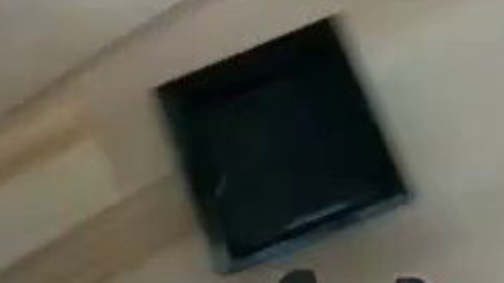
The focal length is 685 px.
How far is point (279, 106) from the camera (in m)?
0.211
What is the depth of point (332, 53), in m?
0.210
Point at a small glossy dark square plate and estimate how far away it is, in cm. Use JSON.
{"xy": [283, 144], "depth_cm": 20.9}
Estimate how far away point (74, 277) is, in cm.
22.5
